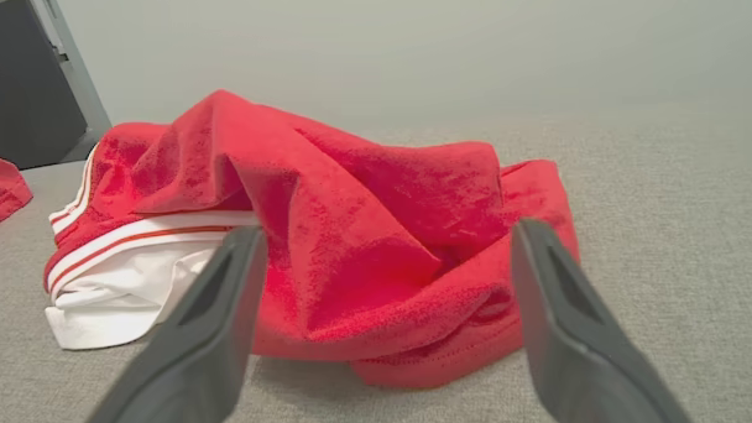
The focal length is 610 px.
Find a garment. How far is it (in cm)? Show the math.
Location: (388, 219)
Opposite edges: (299, 357), (326, 127)
Apparent size = sqrt((326 - 299)^2 + (357 - 127)^2) = 232 px
True size: about 9.6 cm
Depth = focal length * true size / apparent size = 610 * 9.6 / 232 = 25.2 cm
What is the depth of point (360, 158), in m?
0.25
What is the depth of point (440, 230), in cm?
26.6
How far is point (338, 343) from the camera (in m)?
0.22
